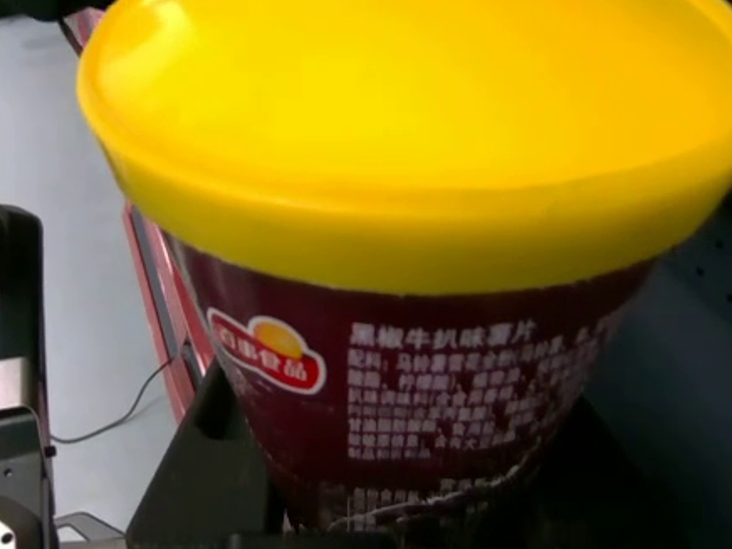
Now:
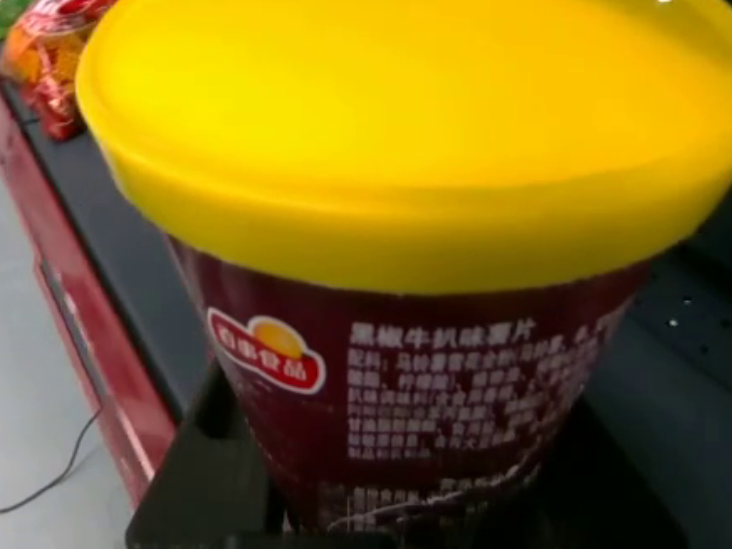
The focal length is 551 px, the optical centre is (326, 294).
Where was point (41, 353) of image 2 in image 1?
[122, 298]
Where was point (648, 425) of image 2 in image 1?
out of view
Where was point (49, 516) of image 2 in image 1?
[110, 454]
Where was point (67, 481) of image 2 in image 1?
[129, 423]
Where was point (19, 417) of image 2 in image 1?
[94, 355]
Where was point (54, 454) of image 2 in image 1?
[122, 396]
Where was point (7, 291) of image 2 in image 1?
[99, 234]
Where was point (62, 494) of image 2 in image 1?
[124, 436]
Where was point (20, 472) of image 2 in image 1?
[89, 408]
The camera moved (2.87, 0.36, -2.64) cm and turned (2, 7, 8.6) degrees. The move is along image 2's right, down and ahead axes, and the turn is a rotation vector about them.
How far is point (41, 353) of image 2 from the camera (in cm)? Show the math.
Match in image 1: (122, 298)
Lens distortion: small
With the camera's turn undone = (122, 298) rotated by (-2, -7, -8.6) degrees = (46, 355)
Shift in x = 46 − 41 = 5 px, too small to triangulate
Estimated depth ≈ 153.0 cm
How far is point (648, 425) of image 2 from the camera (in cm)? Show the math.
Match in image 1: out of view, so can't triangulate
Estimated depth ≈ 32.4 cm
